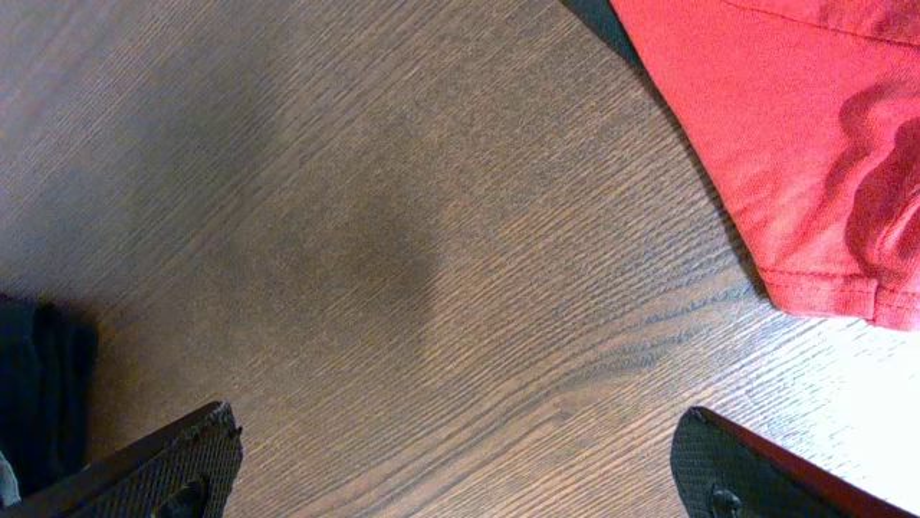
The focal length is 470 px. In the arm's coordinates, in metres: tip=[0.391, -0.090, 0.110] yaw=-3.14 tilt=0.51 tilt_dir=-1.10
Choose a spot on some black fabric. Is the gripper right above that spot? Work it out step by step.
Black fabric: pixel (49, 340)
Where the gripper would land: (521, 339)
Offset right in the image ≈ -0.280 m
Offset up in the image ≈ -0.015 m
Image right, in the arm's axes = (cos(yaw), sin(yaw)) = (cos(-3.14), sin(-3.14)) = (-1.000, -0.002)
Image up, in the arm's axes = (-sin(yaw), cos(yaw)) = (0.002, -1.000)
Move = offset right × image right + offset up × image up = -0.280 × (-1.000, -0.002) + (-0.015) × (0.002, -1.000) = (0.280, 0.016) m
Goal = tip + move = (0.391, -0.090) + (0.280, 0.016) = (0.671, -0.074) m
Distance to move = √(0.280² + 0.016²) = 0.280 m
Lined up (within 0.02 m)? 0.280 ≥ 0.02, so no
